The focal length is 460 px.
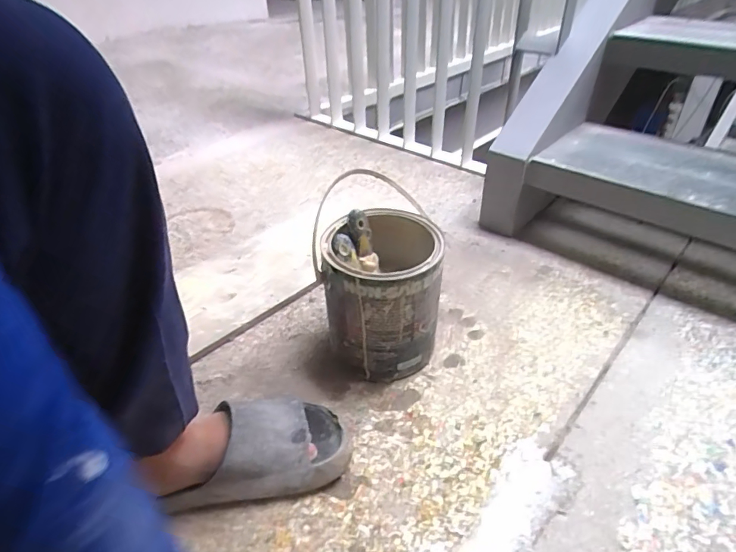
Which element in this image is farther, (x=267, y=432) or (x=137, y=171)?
(x=267, y=432)

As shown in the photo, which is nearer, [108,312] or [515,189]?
[108,312]

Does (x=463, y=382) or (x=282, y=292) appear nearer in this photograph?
(x=463, y=382)

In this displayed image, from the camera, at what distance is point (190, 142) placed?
1432 mm

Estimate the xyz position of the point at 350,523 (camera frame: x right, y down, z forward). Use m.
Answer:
(-0.019, 0.275, 0.510)

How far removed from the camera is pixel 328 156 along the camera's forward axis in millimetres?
1294

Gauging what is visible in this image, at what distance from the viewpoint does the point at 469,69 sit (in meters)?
2.040

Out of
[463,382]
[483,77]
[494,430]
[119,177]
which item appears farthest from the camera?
[483,77]

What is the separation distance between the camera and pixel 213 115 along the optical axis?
1.615 meters

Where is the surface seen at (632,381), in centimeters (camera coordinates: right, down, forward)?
(37.7, 15.0, 64.7)

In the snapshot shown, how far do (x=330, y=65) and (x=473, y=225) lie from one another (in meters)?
1.001

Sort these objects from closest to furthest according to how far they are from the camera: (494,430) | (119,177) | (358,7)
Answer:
1. (119,177)
2. (494,430)
3. (358,7)

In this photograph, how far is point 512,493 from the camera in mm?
526

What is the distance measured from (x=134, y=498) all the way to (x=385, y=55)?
171.6cm

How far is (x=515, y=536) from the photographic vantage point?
488mm

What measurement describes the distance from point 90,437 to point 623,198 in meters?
0.831

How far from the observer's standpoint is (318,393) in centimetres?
64.6

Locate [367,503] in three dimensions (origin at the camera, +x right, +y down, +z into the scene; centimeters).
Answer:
(0.0, 26.1, 52.7)

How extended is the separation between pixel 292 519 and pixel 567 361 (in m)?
0.442

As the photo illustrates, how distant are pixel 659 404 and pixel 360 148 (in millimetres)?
979

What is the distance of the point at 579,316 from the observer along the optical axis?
29.72 inches

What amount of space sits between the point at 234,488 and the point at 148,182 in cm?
35.5

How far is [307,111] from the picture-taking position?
1.534 m
